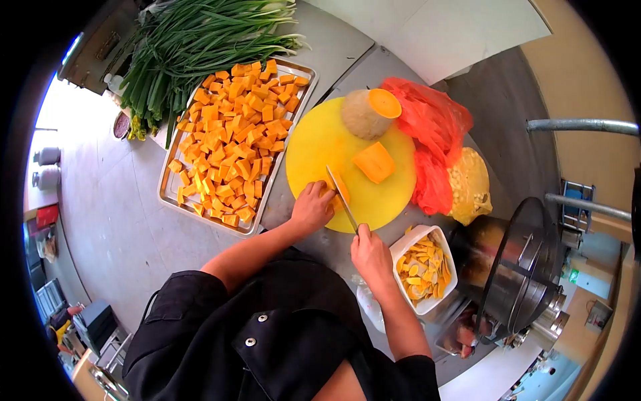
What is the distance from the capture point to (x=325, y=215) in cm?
50.8

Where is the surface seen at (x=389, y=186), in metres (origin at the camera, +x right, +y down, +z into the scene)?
(0.161, -0.082, 0.606)

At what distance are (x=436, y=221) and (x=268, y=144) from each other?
659mm

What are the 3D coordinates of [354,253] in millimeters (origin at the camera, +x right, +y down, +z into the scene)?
(39, 85, 429)

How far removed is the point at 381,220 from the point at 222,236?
113.3 cm

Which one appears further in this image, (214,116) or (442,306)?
(442,306)

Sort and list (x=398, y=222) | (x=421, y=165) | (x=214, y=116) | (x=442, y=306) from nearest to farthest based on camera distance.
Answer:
1. (x=214, y=116)
2. (x=421, y=165)
3. (x=398, y=222)
4. (x=442, y=306)

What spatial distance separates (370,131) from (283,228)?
34.2cm

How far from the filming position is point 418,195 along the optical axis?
65.7 centimetres

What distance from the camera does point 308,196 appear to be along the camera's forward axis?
0.499 meters

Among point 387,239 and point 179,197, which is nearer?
point 179,197

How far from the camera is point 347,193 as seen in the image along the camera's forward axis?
581 millimetres

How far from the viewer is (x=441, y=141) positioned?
578 mm

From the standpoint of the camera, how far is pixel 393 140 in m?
0.588

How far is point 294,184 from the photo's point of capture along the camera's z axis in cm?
55.5

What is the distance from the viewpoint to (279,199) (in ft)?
1.981

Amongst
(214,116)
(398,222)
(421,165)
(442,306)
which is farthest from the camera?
(442,306)

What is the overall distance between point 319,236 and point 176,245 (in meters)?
1.268

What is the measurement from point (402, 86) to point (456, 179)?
1.264 ft

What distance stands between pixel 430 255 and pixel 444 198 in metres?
0.187

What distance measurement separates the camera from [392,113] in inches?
18.40

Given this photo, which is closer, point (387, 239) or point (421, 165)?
point (421, 165)

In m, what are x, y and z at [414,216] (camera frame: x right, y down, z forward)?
(0.279, 0.012, 0.703)
